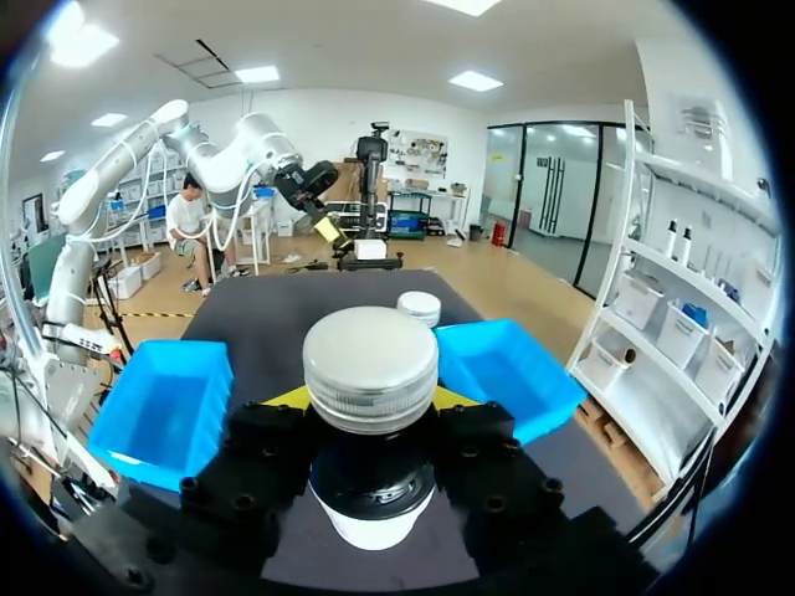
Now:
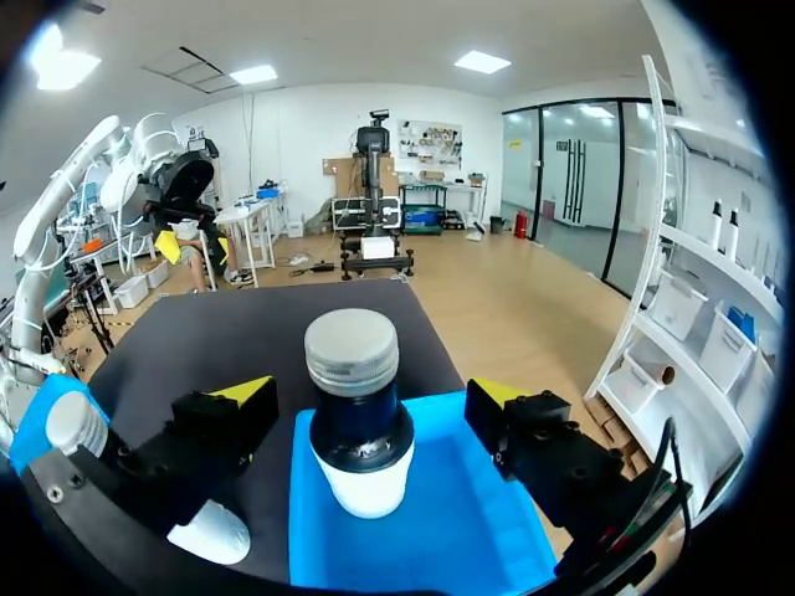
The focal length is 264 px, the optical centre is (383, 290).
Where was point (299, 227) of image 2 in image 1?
[289, 227]
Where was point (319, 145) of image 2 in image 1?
[313, 148]
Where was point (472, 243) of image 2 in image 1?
[452, 249]
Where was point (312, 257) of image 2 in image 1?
[305, 256]
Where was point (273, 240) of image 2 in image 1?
[266, 238]
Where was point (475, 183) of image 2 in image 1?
[457, 192]
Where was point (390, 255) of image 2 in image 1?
[382, 256]
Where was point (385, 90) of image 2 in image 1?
[378, 98]
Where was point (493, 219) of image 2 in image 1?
[473, 227]
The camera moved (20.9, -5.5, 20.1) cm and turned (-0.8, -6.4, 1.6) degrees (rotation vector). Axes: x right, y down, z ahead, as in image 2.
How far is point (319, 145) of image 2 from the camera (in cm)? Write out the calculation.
In image 1: (313, 148)
Lens distortion: too large to triangulate
Depth ≈ 364.0 cm
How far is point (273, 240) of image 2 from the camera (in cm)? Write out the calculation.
In image 1: (266, 238)
Lens distortion: too large to triangulate
Depth ≈ 366.9 cm
